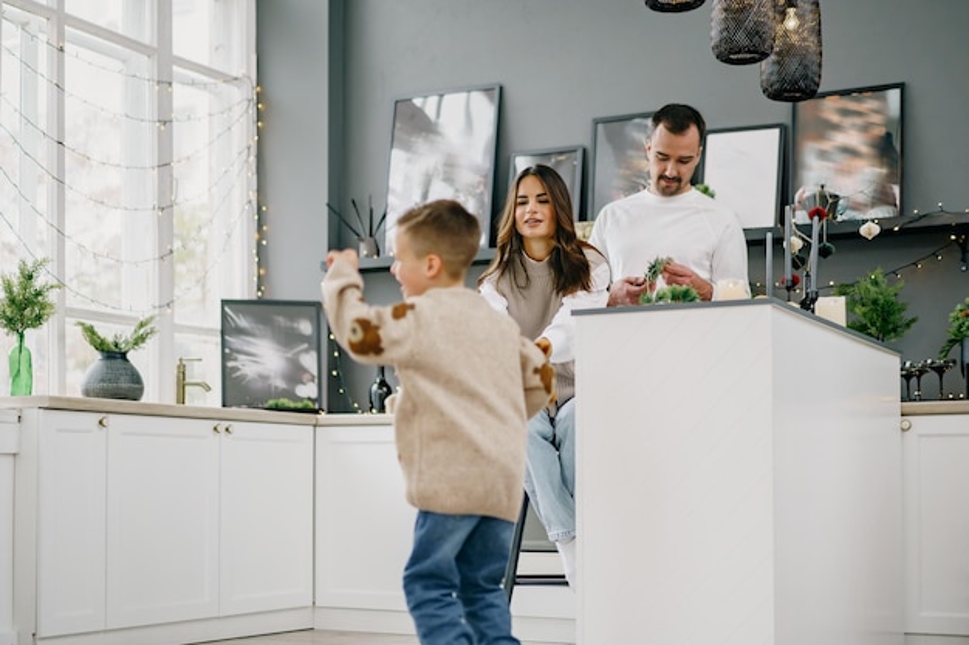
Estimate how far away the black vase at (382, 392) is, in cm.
610.5
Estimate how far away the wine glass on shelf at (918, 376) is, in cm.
515.8
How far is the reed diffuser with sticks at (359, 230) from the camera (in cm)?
651.2
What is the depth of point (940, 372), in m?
5.156
